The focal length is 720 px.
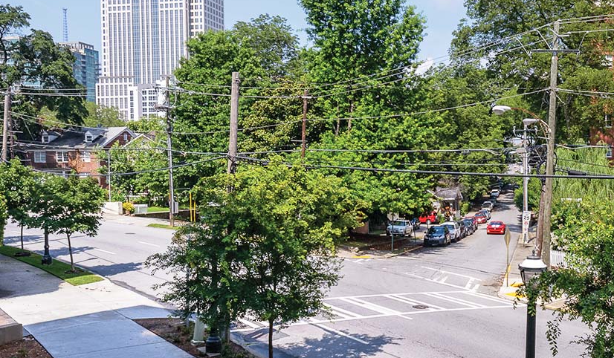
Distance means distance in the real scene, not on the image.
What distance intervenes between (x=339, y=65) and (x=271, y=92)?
8395mm

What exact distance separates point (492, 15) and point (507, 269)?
1004 inches

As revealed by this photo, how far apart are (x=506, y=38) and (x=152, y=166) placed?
26.5m

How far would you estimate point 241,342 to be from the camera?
18.0m

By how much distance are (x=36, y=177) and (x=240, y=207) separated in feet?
59.6

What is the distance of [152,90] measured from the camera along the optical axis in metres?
53.0

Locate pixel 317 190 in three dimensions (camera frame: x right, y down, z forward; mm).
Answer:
(258, 241, 14900)

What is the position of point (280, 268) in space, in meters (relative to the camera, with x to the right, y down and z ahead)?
(-0.45, 1.72, 14.17)

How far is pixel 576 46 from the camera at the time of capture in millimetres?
45798

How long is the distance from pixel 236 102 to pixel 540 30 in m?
25.5

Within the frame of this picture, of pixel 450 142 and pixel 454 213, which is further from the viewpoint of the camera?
pixel 454 213

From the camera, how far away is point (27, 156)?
7651 cm

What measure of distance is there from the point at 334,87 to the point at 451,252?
412 inches

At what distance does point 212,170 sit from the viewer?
4719 centimetres

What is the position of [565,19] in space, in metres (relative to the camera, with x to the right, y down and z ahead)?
(16.74, -10.47, 45.94)

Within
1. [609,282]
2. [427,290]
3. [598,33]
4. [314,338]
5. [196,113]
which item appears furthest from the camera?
[196,113]

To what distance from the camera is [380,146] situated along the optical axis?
34.9 meters

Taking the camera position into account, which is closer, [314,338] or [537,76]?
[314,338]

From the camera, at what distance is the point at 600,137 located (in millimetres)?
48680

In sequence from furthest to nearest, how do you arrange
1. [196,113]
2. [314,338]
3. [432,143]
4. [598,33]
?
[196,113], [598,33], [432,143], [314,338]

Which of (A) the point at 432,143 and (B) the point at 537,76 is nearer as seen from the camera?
(A) the point at 432,143

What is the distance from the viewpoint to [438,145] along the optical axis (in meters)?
36.6

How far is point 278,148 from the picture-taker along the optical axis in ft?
142
